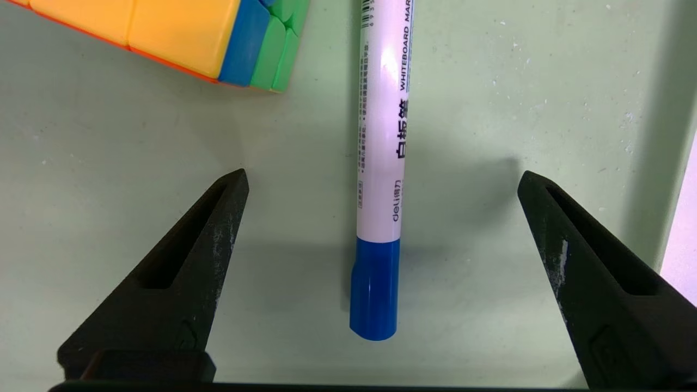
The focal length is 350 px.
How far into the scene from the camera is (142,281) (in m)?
0.073

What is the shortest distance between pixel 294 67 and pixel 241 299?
0.299 ft

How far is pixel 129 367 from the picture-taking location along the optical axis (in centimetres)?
5.4

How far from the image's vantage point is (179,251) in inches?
3.27

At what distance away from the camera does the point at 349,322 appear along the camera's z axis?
5.36 inches

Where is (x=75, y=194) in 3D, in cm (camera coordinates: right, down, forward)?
(-10.3, -0.1, 13.0)

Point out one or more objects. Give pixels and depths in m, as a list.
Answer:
- marker [381, 164]: 0.115 m

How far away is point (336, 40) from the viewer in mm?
119

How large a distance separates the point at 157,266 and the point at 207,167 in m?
0.058

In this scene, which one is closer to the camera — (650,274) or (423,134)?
(650,274)

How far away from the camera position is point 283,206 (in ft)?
0.434

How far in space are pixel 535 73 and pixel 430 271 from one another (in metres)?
0.081

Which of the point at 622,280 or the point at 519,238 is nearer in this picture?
the point at 622,280

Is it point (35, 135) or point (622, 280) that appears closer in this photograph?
point (622, 280)

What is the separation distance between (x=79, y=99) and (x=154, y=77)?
0.092ft

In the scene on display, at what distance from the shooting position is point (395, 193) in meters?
0.118

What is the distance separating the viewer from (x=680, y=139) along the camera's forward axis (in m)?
0.122

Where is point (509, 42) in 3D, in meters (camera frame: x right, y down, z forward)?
(0.054, -0.053, 0.119)
